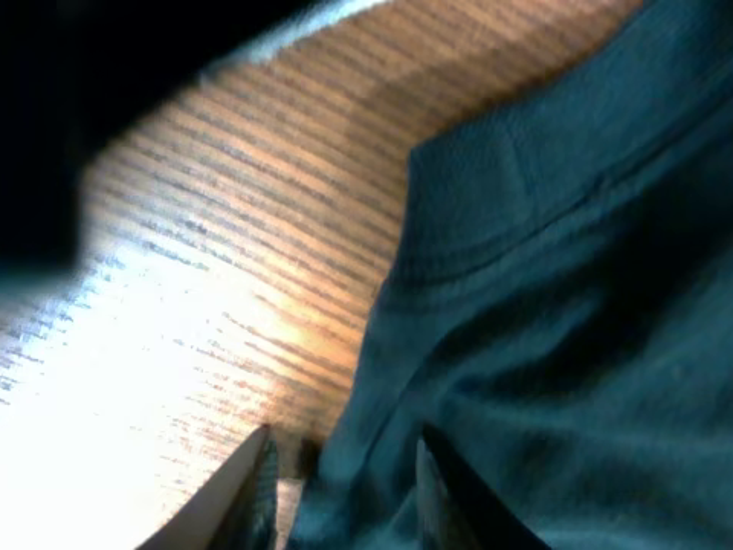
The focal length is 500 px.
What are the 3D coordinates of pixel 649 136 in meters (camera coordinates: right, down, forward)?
(0.046, -0.023, 0.082)

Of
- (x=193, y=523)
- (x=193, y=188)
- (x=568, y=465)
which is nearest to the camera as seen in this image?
(x=193, y=523)

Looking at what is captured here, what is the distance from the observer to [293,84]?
76 millimetres

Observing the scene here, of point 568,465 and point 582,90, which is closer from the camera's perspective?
point 582,90

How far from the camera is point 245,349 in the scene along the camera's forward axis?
3.55 inches

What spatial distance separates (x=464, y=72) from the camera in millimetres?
77

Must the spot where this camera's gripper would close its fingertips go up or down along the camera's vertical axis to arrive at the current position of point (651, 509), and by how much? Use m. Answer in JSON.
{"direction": "down", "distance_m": 0.019}

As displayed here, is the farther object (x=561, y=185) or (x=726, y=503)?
(x=726, y=503)

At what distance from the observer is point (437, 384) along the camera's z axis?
0.309 feet

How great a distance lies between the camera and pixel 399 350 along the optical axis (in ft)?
0.296

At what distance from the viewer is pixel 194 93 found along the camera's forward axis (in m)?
0.076

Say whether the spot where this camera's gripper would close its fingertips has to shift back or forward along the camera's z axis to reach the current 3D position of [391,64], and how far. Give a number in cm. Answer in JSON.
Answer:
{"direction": "back", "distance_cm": 1.9}

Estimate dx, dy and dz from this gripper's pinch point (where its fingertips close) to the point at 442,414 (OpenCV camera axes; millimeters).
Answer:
(19, -7, 3)

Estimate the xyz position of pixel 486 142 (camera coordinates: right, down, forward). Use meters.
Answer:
(0.019, -0.021, 0.079)

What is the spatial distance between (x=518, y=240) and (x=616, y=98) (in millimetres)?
26

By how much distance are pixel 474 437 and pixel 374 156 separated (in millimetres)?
61

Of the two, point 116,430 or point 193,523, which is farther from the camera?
point 116,430

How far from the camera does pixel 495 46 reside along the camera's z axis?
0.076 meters

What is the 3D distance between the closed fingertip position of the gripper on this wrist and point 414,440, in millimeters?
14

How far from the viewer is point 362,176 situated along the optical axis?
0.266ft

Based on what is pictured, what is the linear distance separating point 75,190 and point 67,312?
2.3 cm

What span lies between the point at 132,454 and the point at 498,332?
0.248 feet

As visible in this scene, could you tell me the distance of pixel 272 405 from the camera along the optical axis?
0.094m

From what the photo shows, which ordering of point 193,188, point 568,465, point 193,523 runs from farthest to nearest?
point 568,465 → point 193,188 → point 193,523

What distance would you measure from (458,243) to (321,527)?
0.221 feet

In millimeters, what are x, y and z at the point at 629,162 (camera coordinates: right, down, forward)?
(44, -19, 83)

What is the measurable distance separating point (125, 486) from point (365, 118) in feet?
0.284
